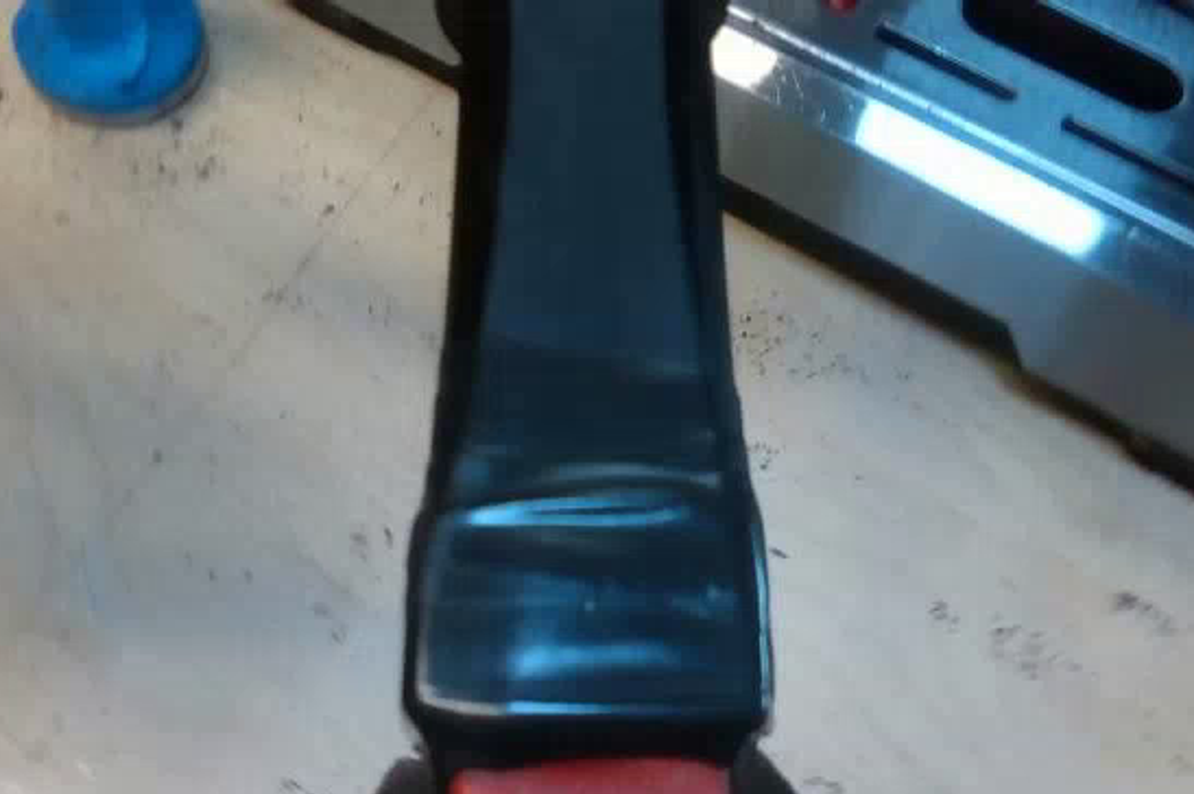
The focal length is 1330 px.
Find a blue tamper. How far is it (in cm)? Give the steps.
Pixel: (110, 49)
Edges: (18, 62), (206, 62)
Size in the image = 206 - 18 = 188 px
Actual size ~ 4.9 cm
Depth = focal length * actual size / size in the image = 1330 * 4.9 / 188 = 34.7 cm
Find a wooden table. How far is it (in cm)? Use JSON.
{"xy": [127, 502], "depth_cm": 33.2}
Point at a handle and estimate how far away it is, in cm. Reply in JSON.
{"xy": [586, 393], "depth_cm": 9.8}
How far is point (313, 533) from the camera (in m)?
0.332
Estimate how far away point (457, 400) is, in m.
0.098
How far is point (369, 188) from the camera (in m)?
0.368
